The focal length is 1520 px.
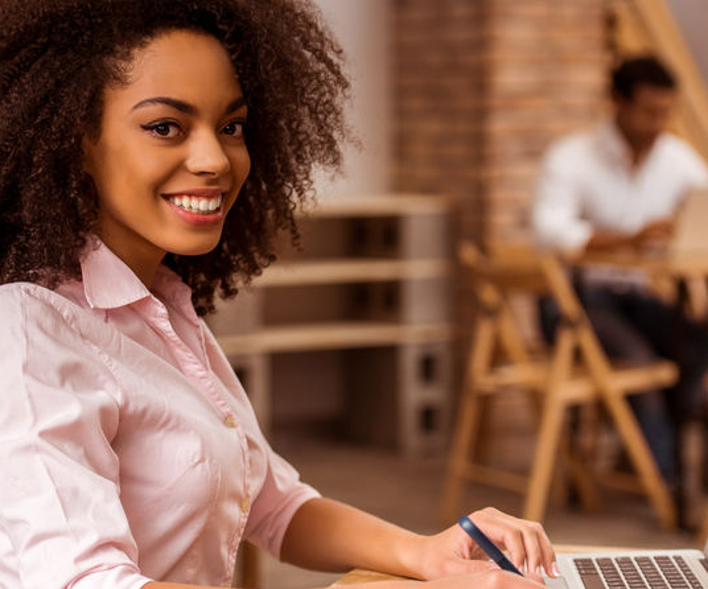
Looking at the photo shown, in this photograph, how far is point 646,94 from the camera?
5.23m

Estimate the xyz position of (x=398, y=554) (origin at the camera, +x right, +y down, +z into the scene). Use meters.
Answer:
(0.05, 0.28, 1.60)

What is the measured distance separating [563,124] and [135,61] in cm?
474

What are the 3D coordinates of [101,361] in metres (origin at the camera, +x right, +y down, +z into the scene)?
(-0.24, 0.06, 1.43)

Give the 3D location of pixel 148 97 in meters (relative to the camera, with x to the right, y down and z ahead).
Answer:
(-0.20, -0.19, 1.50)

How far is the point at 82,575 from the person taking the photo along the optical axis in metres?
1.28

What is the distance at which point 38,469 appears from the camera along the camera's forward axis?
1.29m

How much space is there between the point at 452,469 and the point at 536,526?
3416mm

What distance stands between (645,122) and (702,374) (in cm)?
92

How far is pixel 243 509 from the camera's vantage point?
1.57 meters

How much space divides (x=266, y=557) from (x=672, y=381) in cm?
143

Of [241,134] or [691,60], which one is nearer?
[241,134]

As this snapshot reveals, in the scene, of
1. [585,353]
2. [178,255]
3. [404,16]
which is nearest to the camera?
[178,255]

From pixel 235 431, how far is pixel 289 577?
105 inches

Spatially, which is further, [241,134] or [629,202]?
[629,202]

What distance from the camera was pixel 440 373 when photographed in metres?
6.28

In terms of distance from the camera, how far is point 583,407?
6.26 meters

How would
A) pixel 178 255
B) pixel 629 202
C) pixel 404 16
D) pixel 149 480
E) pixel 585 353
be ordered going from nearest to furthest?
pixel 149 480 < pixel 178 255 < pixel 585 353 < pixel 629 202 < pixel 404 16

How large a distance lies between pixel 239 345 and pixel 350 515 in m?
3.98

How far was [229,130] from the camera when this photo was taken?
5.28ft

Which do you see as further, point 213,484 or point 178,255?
point 178,255

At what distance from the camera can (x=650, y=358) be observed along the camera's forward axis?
4.91 m

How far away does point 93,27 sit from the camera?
154cm
